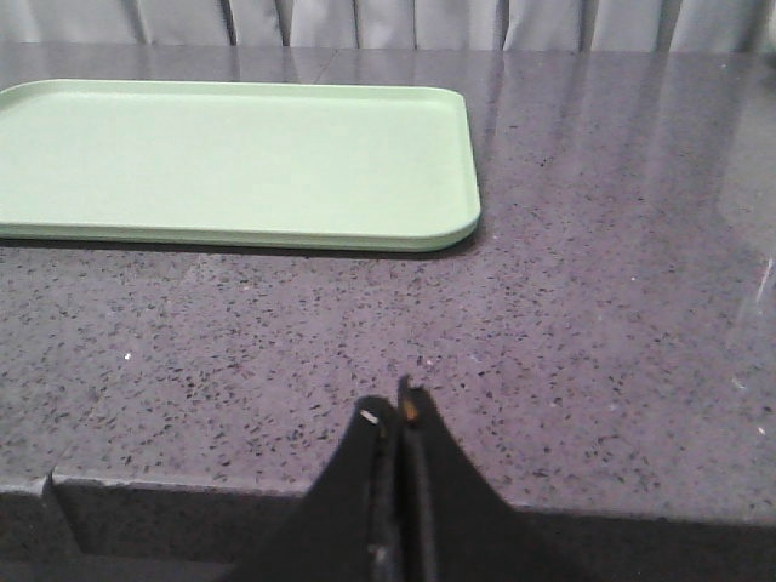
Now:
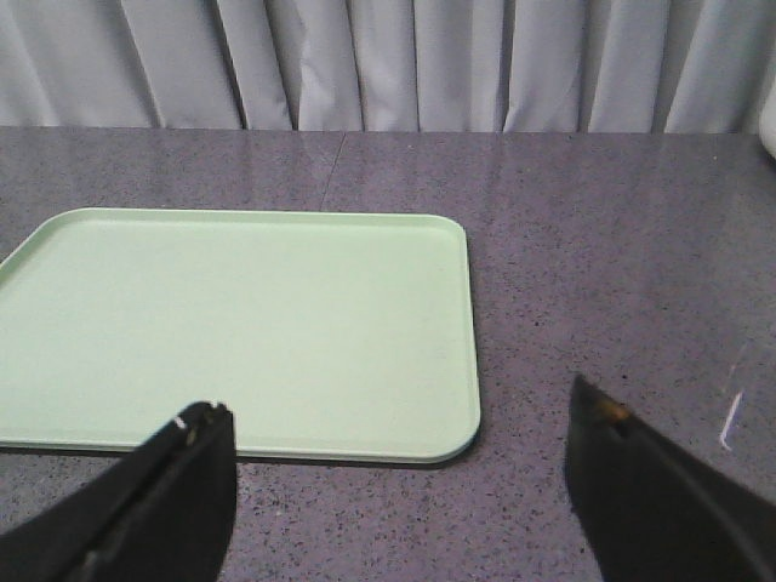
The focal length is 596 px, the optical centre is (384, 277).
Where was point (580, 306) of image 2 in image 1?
[589, 154]
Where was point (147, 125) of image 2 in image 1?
[133, 41]
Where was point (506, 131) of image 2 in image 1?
[506, 49]
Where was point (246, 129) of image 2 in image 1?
[235, 45]
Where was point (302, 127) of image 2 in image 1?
[293, 44]
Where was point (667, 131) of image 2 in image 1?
[672, 50]
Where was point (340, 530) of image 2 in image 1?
[317, 301]
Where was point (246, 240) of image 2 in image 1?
[228, 105]
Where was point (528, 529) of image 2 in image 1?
[535, 302]
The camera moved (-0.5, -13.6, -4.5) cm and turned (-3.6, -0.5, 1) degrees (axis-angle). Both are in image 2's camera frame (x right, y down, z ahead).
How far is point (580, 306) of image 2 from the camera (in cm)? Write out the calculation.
Same point in image 1: (589, 154)
Lens distortion: small
Without the rotation = (589, 154) rotated by (3.6, 0.5, -1) degrees = (595, 110)
Shift in y = 110 − 306 = -196 px
Pixels from centre = 110 − 277 = -167 px
Depth = (focal length × move down − pixels from centre × move ahead) / shift = (596 × (-13.6) − (-167) × (-4.5)) / (-196) = (-8105.6 − 751.5) / (-196) = -8857.1 / (-196) = 45.2 cm
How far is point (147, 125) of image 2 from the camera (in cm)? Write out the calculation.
Same point in image 1: (133, 41)
Lens distortion: small
Without the rotation = (133, 41) rotated by (3.6, 0.5, -1) degrees = (128, 2)
Shift in y = 2 − 125 = -123 px
Pixels from centre = 2 − 277 = -275 px
Depth = (focal length × move down − pixels from centre × move ahead) / shift = (596 × (-13.6) − (-275) × (-4.5)) / (-123) = (-8105.6 − 1237.5) / (-123) = -9343.1 / (-123) = 76.0 cm
